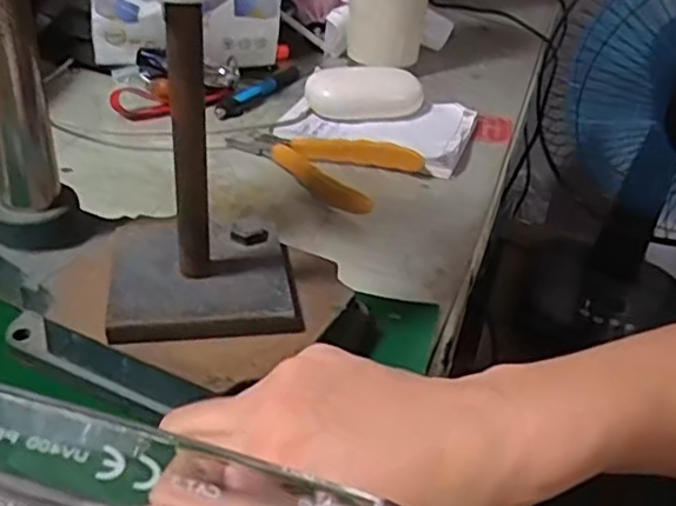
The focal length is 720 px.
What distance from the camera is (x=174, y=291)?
323mm

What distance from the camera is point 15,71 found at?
12.86 inches

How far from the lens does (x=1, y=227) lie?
14.16 inches

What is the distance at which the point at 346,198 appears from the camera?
46.1 centimetres

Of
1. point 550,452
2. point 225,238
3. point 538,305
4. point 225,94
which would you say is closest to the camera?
point 550,452

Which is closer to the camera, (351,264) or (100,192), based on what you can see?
(351,264)

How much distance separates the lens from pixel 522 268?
1.041 m

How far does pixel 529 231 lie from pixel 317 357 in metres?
0.843

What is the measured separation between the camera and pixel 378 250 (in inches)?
17.35

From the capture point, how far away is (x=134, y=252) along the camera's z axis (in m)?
0.346

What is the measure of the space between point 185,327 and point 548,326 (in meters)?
0.635

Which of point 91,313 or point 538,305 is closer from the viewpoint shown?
point 91,313

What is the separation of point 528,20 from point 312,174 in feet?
1.487

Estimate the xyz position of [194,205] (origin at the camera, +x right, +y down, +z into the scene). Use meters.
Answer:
(-0.063, -0.021, 0.316)

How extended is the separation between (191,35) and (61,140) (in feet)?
0.939

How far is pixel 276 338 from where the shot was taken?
1.032 feet

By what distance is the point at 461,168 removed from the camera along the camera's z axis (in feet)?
1.728

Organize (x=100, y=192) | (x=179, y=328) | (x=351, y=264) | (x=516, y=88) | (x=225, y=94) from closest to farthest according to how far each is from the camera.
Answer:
(x=179, y=328) < (x=351, y=264) < (x=100, y=192) < (x=225, y=94) < (x=516, y=88)

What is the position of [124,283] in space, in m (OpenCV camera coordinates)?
(-0.097, 0.014, 0.324)

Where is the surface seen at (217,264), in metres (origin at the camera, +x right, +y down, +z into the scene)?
(-0.057, 0.005, 0.341)

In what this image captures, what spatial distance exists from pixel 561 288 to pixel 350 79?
0.471 metres

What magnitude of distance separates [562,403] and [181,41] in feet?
0.634

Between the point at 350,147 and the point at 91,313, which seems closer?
the point at 91,313
